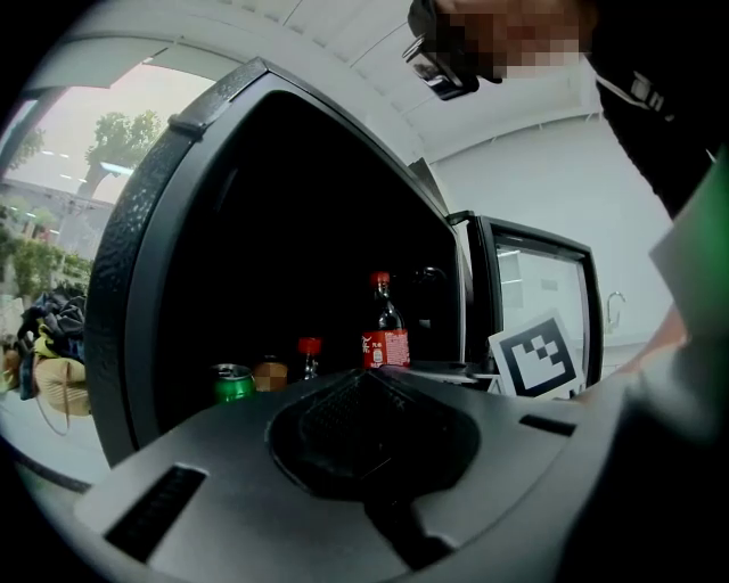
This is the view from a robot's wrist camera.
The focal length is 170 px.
Prompt: between the point at (510, 284) and the point at (510, 207) which is further from camera
Response: point at (510, 207)

Prompt: Tell me the distance from the viewpoint to the point at (387, 353). [cm] A rough figure will do.
Response: 20

Prompt: Can the camera see the small red-capped bottle right now?
Response: Yes

